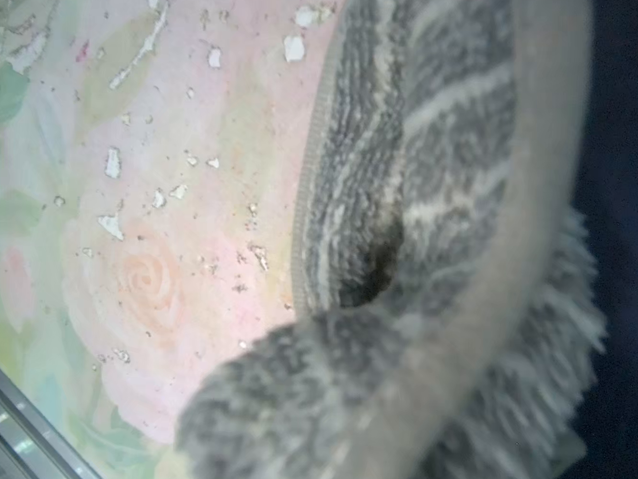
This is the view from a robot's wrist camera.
**Question:** Which of the spot at column 98, row 448 or the spot at column 200, row 271 is the shorter distance from the camera?
(A) the spot at column 200, row 271 (B) the spot at column 98, row 448
**Answer:** A

**Question:** From the camera's point of view, is the spot at column 214, row 115 more than 20 cm away?
(A) No (B) Yes
**Answer:** A

**Question:** Guess how far the spot at column 265, row 329 is from the lens.
(A) 25 cm (B) 11 cm (C) 5 cm (D) 2 cm
**Answer:** B

